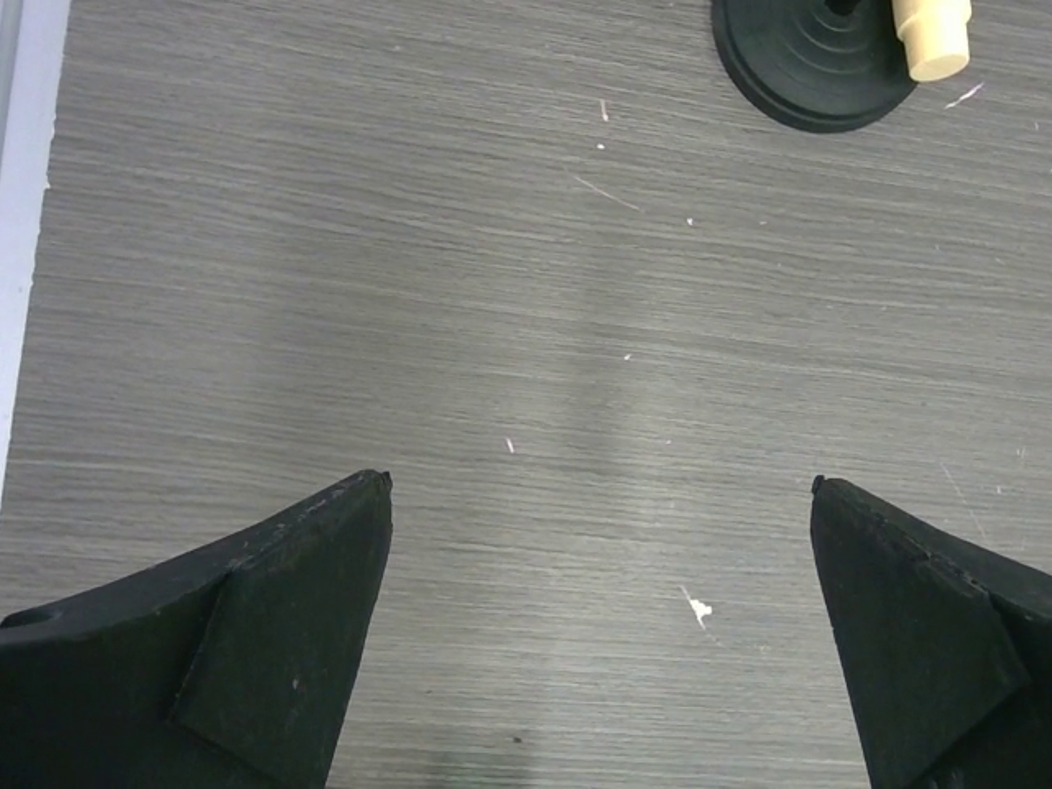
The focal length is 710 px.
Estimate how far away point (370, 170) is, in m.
0.33
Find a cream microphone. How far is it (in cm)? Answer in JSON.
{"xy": [932, 50], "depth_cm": 30.6}
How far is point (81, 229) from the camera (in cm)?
31.5
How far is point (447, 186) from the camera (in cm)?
33.2
